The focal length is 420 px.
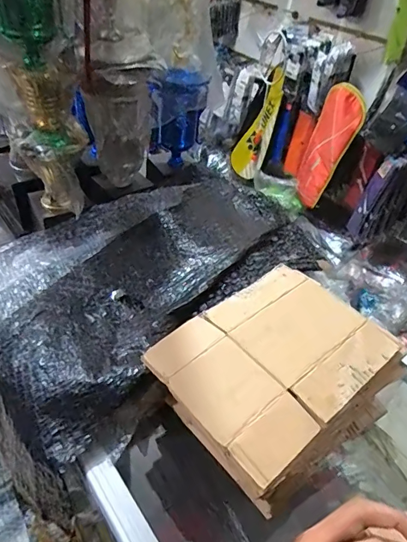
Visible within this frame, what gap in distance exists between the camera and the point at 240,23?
2.35m

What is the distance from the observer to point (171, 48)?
2.071 ft

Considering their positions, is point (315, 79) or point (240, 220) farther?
point (315, 79)

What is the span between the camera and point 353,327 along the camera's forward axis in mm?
431

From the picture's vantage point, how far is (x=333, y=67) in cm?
184.2

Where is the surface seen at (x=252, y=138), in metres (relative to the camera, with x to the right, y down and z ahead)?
(0.270, -0.732, 2.305)

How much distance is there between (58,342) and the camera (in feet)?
1.66

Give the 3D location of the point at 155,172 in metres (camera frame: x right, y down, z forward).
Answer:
(-0.089, -0.183, 0.782)

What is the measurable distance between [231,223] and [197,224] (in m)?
0.05

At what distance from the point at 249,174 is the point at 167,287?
1953 mm

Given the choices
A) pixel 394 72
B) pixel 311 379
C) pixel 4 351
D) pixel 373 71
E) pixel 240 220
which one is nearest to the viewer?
pixel 311 379

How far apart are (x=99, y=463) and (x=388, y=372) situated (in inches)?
12.41

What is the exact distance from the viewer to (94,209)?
63.6 centimetres

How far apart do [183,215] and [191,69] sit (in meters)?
0.23

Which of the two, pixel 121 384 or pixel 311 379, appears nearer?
pixel 311 379

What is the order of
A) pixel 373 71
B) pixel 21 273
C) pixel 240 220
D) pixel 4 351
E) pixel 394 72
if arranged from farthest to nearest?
pixel 373 71 > pixel 394 72 > pixel 240 220 > pixel 21 273 > pixel 4 351

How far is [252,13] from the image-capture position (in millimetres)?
2289

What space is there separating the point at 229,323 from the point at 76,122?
0.37 metres

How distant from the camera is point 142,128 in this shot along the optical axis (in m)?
0.61

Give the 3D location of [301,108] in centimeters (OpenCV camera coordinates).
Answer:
(48.6, -81.0, 206.4)

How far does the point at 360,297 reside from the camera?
6.428 feet

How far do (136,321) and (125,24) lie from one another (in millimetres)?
422

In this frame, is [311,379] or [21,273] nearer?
[311,379]
